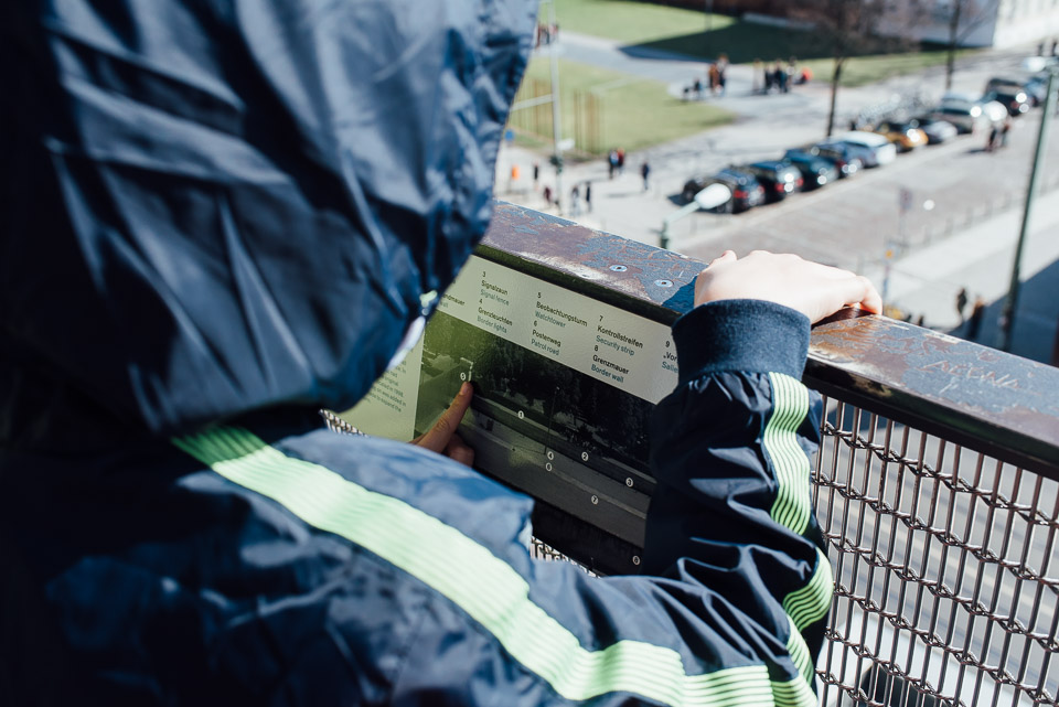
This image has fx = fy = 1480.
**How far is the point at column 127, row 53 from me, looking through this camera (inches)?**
Approx. 26.7 inches.

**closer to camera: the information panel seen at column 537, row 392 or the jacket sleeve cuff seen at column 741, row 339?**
The jacket sleeve cuff.

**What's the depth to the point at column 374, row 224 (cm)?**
Approx. 72.9 centimetres.

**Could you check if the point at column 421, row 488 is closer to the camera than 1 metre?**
Yes.

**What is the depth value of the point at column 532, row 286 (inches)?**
Approx. 46.0 inches.

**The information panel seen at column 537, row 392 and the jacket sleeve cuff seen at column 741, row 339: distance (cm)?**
Approx. 32.8 centimetres.

